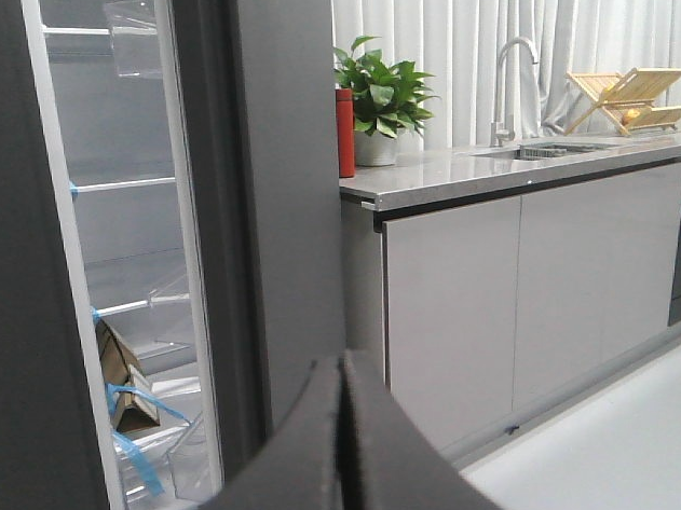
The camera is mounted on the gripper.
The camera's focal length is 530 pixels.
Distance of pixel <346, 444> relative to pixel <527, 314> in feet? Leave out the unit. 5.6
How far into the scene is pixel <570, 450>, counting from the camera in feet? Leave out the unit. 5.4
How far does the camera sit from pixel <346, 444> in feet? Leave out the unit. 0.3
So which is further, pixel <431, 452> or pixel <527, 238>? pixel <527, 238>
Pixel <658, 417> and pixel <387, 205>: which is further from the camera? pixel <658, 417>
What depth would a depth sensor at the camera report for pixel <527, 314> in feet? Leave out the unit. 5.5
